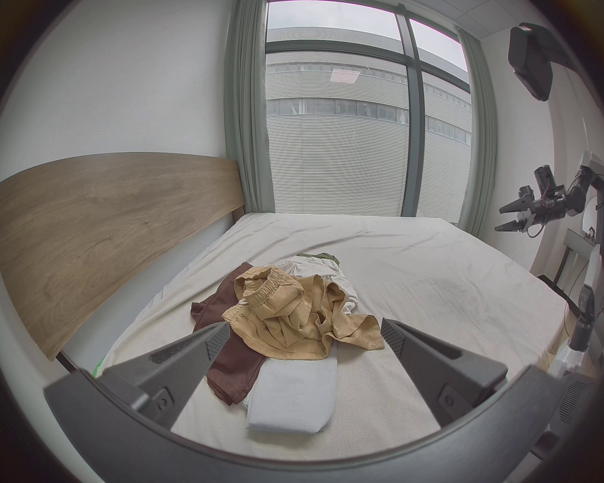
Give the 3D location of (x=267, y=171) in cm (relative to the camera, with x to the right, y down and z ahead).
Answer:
(-28.8, -58.7, 127.0)

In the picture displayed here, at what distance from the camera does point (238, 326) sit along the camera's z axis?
27.4 cm

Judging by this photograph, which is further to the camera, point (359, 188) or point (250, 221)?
point (359, 188)

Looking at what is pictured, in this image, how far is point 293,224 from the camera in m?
1.127

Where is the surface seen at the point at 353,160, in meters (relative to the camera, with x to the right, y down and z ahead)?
(0.469, -0.741, 1.357)

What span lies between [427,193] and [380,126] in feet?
2.593

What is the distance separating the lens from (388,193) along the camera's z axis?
146.1 centimetres

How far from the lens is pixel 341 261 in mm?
674

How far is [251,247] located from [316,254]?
0.328 m

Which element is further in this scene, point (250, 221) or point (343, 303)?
point (250, 221)

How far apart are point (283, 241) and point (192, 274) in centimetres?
46.0

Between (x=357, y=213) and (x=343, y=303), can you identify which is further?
(x=357, y=213)

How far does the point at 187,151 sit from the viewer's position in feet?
2.305

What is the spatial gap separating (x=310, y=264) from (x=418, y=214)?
148.4 centimetres

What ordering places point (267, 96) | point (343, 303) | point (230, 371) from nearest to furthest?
point (230, 371), point (343, 303), point (267, 96)

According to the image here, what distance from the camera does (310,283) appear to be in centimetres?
40.4

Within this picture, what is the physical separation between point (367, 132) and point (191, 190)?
1473 millimetres

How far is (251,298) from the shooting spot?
28.7 cm

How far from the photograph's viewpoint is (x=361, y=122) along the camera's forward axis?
122.2 cm

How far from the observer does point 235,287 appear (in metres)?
0.406

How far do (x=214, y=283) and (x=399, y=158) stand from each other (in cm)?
177.1

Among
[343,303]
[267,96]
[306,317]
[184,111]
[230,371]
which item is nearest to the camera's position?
[230,371]

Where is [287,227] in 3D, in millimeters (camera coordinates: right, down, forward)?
(-98, -92, 1046)
